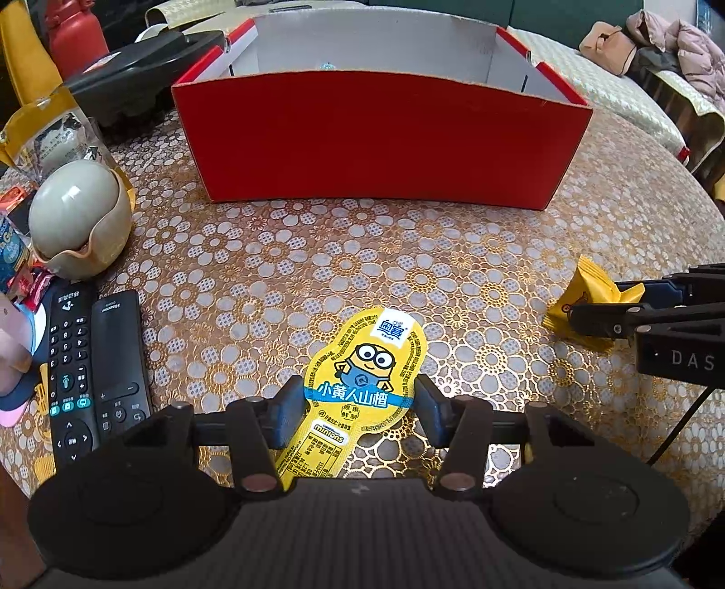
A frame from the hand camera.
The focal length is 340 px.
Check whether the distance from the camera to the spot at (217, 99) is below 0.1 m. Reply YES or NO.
NO
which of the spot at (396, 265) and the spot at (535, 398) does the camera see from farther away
the spot at (396, 265)
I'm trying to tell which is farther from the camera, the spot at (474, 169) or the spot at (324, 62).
the spot at (324, 62)
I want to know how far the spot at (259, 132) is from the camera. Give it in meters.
0.189 m
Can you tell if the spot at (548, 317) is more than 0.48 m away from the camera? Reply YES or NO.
NO
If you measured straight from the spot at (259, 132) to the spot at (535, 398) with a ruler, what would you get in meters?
0.232 m
